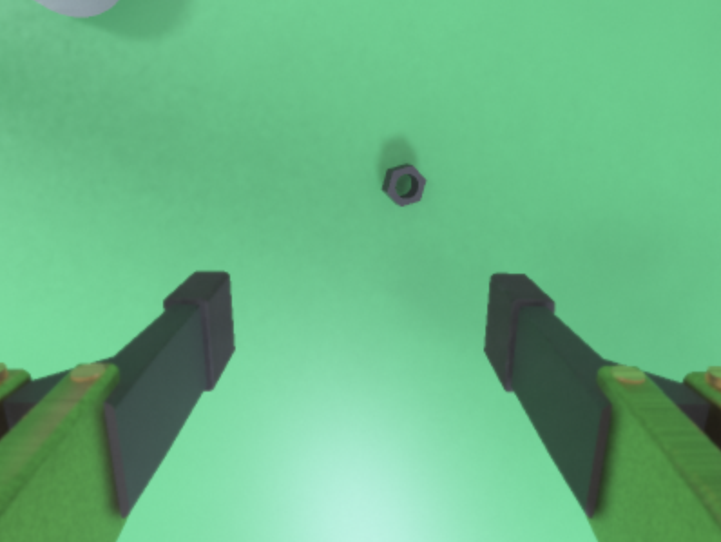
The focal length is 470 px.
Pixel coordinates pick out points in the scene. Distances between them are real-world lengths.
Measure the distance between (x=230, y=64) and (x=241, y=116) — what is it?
23 millimetres

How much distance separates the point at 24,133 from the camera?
196 mm

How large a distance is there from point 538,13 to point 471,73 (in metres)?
0.048

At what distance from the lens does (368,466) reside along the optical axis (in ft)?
0.986

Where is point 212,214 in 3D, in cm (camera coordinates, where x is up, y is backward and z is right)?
(2.8, -22.7, -7.2)

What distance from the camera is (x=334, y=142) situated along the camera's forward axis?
23.2 centimetres

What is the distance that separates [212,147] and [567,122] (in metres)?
0.197

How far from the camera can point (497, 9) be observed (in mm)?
233

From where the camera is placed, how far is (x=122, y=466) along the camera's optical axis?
74 mm

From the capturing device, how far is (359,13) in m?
0.216

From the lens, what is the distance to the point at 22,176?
0.660 ft

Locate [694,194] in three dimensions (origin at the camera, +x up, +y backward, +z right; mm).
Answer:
(51, -306, 222)

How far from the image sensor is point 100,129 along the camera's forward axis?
203mm
